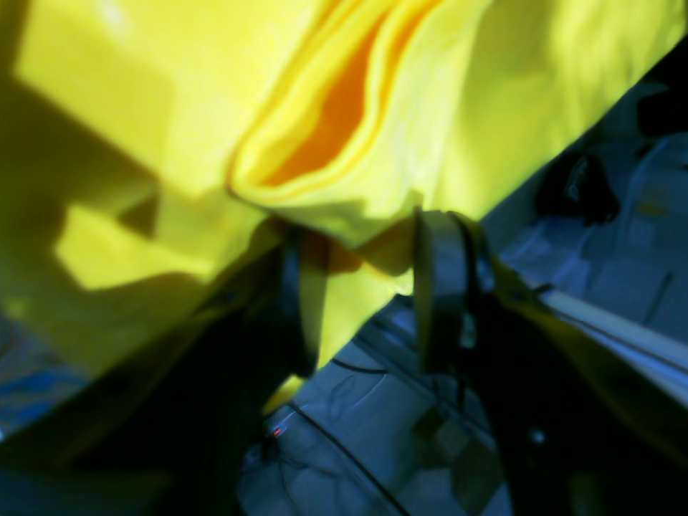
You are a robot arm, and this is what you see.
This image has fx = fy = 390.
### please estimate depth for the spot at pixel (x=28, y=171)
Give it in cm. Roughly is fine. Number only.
8

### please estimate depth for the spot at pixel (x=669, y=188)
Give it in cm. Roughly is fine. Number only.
181

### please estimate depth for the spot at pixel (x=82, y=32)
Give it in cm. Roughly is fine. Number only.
8

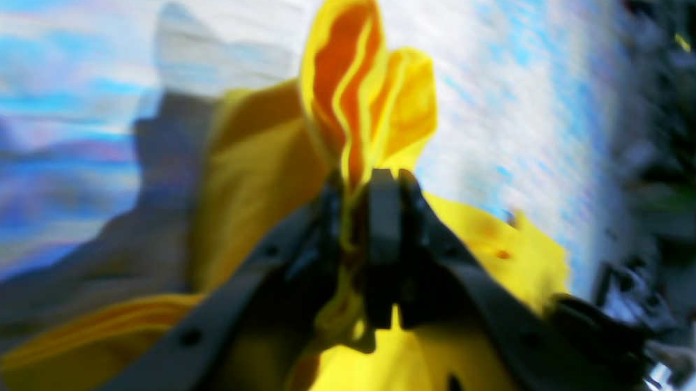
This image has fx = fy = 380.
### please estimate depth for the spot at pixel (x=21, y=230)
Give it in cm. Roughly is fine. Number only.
14

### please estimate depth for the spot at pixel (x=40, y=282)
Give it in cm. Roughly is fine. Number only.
14

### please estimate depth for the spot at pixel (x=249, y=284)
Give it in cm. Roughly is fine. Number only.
8

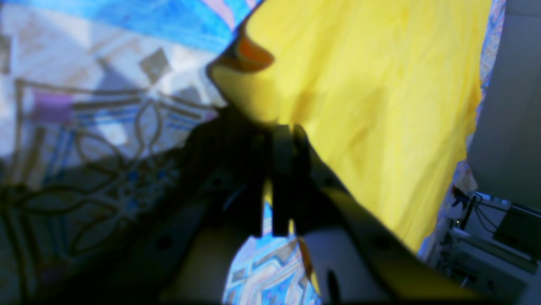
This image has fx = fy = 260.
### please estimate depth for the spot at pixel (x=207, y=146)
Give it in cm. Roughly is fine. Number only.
10

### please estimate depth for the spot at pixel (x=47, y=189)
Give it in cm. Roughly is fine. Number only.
7

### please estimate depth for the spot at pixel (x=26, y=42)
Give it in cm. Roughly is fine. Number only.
6

